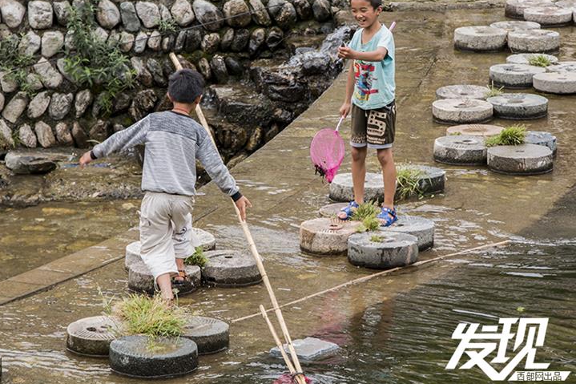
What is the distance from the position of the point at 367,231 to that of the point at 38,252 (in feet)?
18.3

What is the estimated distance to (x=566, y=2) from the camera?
2470 centimetres

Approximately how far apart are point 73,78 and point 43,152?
998mm

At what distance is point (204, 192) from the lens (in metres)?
15.8

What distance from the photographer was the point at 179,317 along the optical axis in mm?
9958

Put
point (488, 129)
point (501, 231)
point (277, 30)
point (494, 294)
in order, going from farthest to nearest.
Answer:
point (277, 30) > point (488, 129) > point (501, 231) > point (494, 294)

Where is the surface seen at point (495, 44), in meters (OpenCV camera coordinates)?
(2.30, -1.64, 22.02)

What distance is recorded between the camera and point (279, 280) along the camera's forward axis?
39.8ft

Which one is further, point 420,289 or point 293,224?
point 293,224

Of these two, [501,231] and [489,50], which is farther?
[489,50]

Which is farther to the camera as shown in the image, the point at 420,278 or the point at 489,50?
the point at 489,50

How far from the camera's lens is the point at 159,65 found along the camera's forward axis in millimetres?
24083

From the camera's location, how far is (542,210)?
14.2 metres

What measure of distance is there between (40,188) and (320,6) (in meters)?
5.45

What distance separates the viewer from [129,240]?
13925 millimetres

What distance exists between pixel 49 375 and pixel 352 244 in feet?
11.1

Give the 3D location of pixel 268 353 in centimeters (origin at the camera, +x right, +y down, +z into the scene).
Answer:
(-10, 81, 995)

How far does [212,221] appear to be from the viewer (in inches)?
567

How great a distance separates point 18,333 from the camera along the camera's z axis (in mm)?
10682

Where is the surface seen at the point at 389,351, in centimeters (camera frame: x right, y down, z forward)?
(51, 79, 987)

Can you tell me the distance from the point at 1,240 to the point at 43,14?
5.20 meters

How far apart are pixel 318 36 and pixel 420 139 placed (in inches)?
298

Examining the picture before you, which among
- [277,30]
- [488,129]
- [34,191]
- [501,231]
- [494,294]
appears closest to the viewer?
[494,294]
